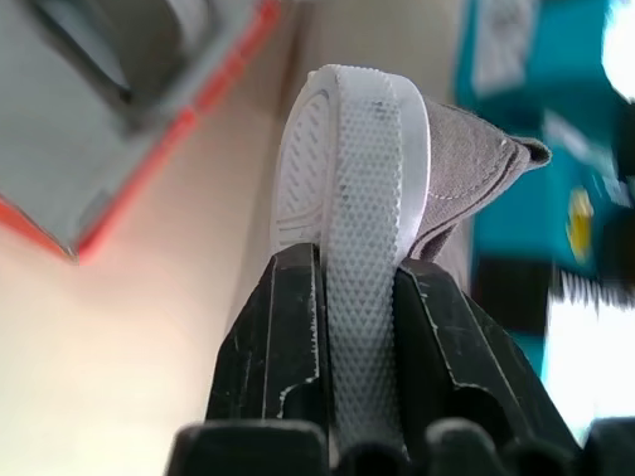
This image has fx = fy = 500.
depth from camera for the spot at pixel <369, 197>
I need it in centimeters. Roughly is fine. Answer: 8 cm
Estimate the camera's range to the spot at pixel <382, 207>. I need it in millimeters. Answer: 84 mm
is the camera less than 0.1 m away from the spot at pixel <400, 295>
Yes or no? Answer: yes
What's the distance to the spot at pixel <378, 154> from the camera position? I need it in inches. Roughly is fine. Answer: 3 in
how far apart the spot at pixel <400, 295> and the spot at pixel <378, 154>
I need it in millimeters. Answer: 25 mm
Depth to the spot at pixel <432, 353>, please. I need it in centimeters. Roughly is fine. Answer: 7 cm
